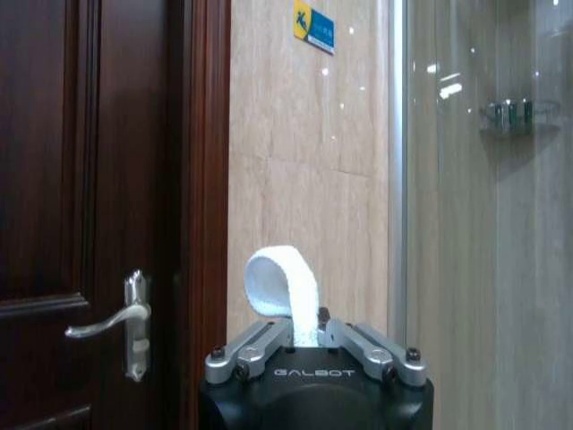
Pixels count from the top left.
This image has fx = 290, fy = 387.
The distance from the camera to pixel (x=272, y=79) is 61 cm.
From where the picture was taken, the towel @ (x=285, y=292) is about 18 cm away.
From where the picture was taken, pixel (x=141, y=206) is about 54 cm away.
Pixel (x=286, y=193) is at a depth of 62 cm.
